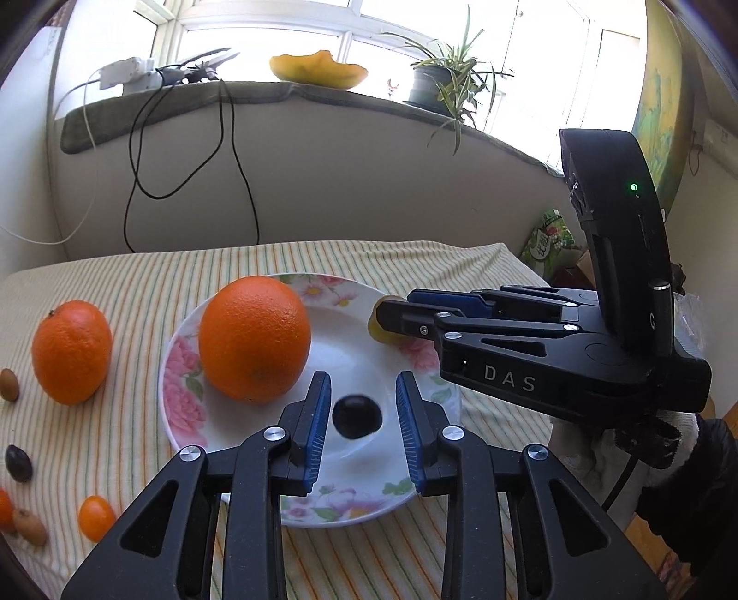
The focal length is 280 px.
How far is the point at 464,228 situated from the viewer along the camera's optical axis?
63.7 centimetres

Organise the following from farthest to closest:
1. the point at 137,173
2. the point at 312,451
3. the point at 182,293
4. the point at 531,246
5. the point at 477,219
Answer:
the point at 531,246 → the point at 477,219 → the point at 137,173 → the point at 182,293 → the point at 312,451

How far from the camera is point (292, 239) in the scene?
20.30 inches

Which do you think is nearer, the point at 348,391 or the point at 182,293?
the point at 348,391

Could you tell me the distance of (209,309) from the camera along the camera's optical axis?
135 millimetres

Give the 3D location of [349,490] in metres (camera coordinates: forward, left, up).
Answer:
(0.113, 0.006, -0.086)

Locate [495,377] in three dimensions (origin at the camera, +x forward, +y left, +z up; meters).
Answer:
(0.086, -0.044, -0.024)

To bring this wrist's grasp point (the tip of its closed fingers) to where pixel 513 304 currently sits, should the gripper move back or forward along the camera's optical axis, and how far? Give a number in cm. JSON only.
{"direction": "forward", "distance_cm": 2.2}

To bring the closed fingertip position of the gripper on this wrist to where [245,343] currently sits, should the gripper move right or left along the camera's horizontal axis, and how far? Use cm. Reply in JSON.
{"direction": "left", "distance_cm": 5.5}

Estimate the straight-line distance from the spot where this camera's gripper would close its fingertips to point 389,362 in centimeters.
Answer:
6.4

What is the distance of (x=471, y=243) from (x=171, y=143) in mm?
684

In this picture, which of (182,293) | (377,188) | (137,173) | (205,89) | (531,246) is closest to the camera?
(182,293)

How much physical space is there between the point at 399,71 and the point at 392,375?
1.319 metres

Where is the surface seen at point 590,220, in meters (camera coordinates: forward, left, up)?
(0.073, -0.080, 0.030)

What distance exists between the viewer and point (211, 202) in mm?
400

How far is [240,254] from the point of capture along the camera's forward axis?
273 millimetres

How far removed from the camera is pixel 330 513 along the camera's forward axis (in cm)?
9.7

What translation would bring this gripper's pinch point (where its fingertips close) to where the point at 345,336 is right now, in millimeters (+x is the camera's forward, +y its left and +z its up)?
(76, 13, 13)

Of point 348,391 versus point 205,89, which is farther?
point 205,89

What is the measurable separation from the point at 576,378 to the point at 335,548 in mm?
131

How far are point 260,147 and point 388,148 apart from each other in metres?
0.221

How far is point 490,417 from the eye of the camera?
0.601ft

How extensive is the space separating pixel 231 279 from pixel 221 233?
258 millimetres

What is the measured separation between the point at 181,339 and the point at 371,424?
125 mm

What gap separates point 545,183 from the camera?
61.4 cm

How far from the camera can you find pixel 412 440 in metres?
0.076

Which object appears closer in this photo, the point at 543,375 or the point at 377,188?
the point at 543,375
